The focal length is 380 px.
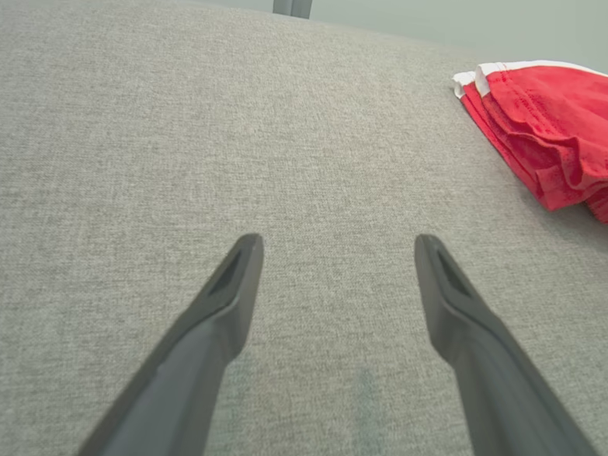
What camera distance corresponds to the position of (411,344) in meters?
0.153

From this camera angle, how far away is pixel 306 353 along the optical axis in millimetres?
143

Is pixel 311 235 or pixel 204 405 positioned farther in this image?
pixel 311 235

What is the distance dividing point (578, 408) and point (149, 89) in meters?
0.270

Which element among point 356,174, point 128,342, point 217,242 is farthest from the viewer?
point 356,174

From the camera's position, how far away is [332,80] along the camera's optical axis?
276 mm

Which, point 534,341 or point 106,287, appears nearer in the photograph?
point 106,287

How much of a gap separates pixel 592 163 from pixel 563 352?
0.328 ft

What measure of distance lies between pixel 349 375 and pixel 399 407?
0.022 meters

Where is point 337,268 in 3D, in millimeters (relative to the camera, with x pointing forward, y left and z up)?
(167, -15, -18)

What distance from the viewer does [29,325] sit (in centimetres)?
13.0

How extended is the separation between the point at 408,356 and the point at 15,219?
16.4cm

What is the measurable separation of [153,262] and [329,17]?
0.701 m

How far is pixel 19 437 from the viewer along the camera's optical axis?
11.2 centimetres

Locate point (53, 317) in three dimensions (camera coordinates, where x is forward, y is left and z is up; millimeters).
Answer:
(133, 86, -31)

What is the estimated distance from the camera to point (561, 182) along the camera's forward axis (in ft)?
0.680

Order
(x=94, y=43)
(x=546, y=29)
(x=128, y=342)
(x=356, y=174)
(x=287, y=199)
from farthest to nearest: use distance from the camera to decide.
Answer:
(x=546, y=29) → (x=94, y=43) → (x=356, y=174) → (x=287, y=199) → (x=128, y=342)

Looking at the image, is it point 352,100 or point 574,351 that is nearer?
point 574,351

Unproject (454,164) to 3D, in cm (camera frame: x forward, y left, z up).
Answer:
(23.3, -9.5, 4.0)

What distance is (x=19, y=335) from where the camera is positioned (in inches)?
5.02

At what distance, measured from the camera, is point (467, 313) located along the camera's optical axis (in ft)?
0.245

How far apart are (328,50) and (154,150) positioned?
0.631 ft

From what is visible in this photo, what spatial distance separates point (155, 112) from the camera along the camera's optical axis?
210 mm
